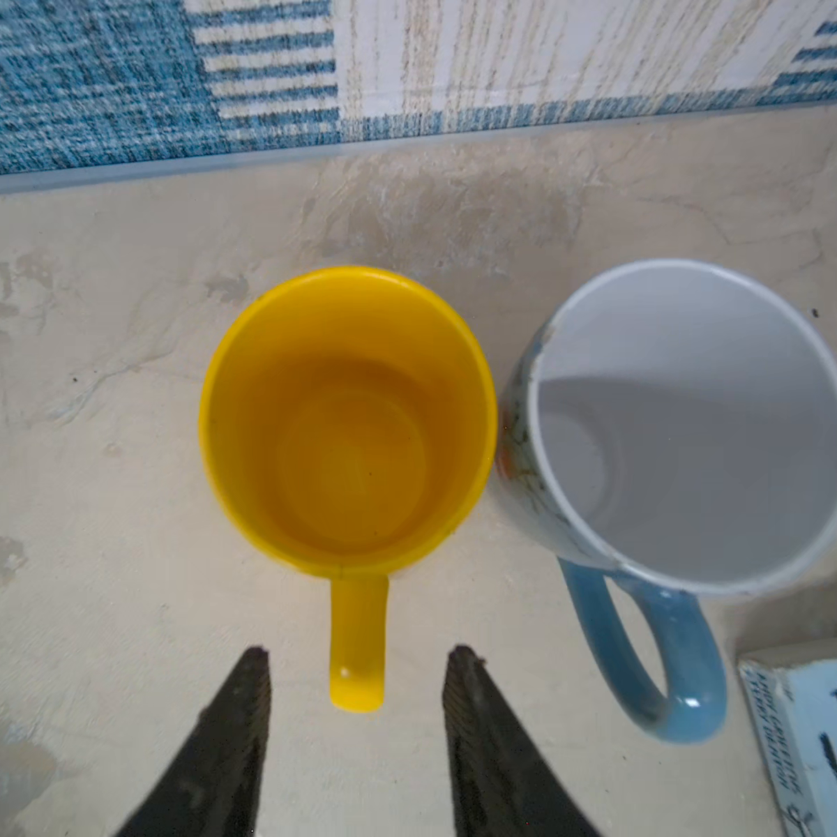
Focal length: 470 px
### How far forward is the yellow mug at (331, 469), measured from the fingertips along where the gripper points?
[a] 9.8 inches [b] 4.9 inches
b

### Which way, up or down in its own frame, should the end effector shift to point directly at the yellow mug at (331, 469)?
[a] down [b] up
a

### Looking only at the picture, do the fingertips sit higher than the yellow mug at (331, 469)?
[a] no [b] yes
a

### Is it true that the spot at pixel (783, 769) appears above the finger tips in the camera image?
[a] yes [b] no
b

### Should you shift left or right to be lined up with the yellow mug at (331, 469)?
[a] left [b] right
a

